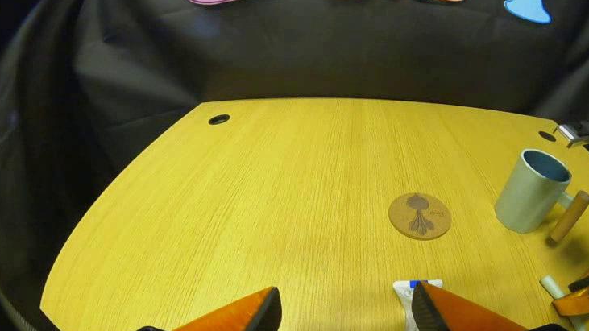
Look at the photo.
Question: I want the one farther from the camera, the cup seen at column 531, row 190 or the coaster seen at column 419, row 215. Reply in plain English.
Answer: Of the two, the cup seen at column 531, row 190 and the coaster seen at column 419, row 215, the farther is the coaster.

Question: What's the length of the vector from the cup seen at column 531, row 190 to the coaster seen at column 419, row 215? Reply in plain English.
Answer: In the real scene, the cup seen at column 531, row 190 and the coaster seen at column 419, row 215 are separated by 15.2 cm, point to point.

Question: Camera distance of point column 533, row 281? Reply in plain English.
Answer: Point column 533, row 281 has a depth from the camera of 17.2 cm.

